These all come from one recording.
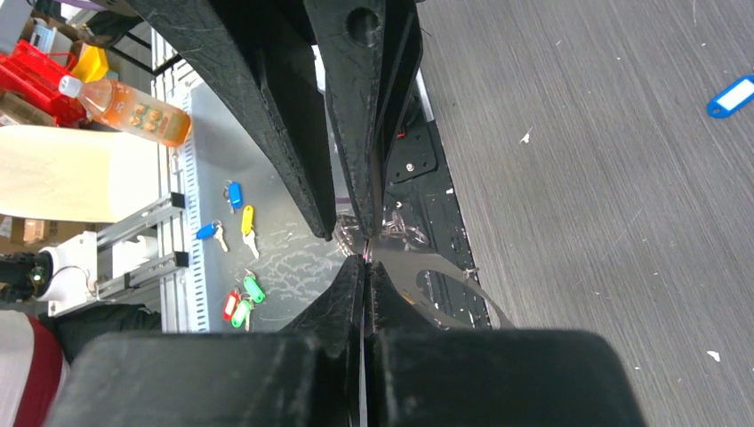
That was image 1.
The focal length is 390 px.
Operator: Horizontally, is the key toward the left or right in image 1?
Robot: Left.
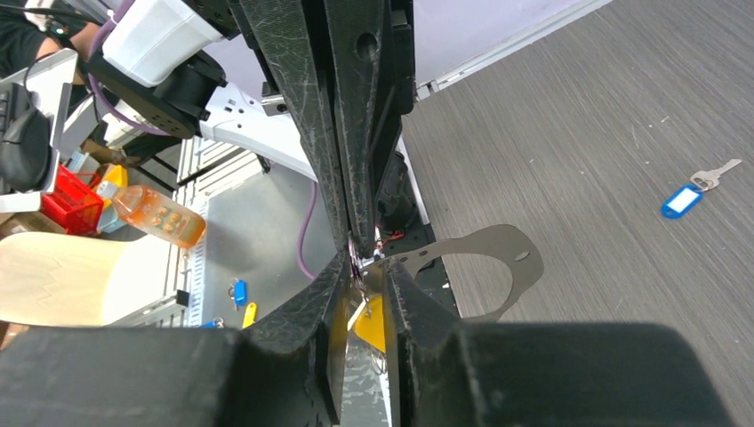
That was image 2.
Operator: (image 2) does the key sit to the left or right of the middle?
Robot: Right.
